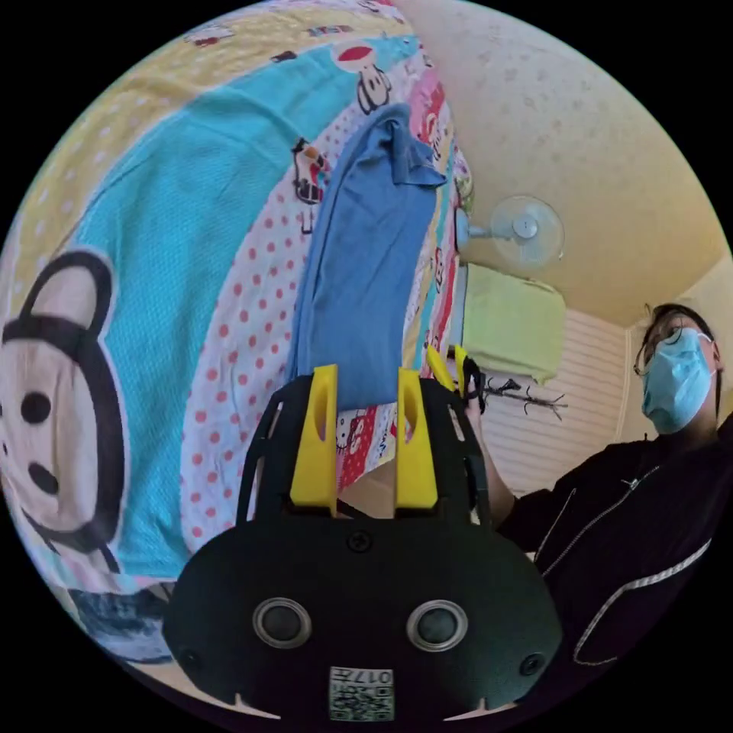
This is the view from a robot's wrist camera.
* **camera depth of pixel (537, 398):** 67.6 in
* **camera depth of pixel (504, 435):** 72.9 in
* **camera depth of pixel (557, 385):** 65.8 in
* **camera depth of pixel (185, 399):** 4.2 in
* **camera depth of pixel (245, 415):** 6.0 in
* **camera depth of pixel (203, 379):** 4.6 in
